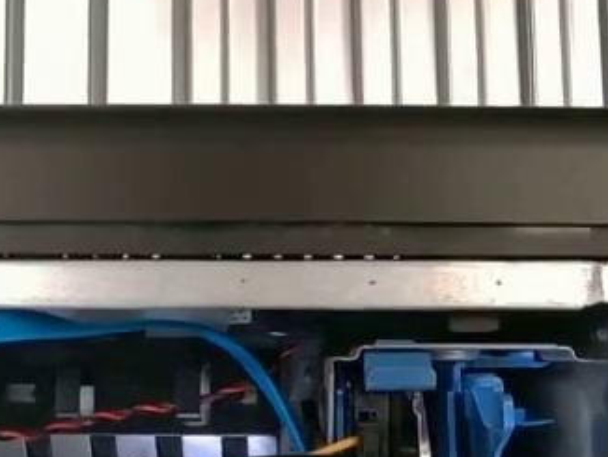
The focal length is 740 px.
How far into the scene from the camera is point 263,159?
16.7 cm

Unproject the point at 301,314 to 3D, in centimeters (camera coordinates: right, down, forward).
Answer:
(-0.1, 2.0, 16.7)

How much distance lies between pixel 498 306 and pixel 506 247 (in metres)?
0.013

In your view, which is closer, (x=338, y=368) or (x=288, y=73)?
(x=338, y=368)

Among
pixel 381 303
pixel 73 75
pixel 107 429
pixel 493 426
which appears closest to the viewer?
pixel 381 303

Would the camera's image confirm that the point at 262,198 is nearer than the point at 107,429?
Yes

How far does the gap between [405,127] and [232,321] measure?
0.068 metres

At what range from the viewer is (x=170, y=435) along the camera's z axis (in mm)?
222

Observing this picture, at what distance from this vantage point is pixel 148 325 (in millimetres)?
192

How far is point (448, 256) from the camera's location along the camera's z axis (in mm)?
164

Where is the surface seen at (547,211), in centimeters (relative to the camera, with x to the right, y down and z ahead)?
(5.4, -0.4, 16.5)

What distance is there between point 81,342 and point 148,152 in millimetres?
87

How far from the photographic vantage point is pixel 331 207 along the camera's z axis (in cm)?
16.5

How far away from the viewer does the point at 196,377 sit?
220 mm

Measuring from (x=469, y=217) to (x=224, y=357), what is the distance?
0.094 m

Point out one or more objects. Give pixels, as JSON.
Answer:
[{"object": "flat blue cable", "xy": [77, 329]}]

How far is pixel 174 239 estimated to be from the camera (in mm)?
163

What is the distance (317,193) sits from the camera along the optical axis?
0.542 ft
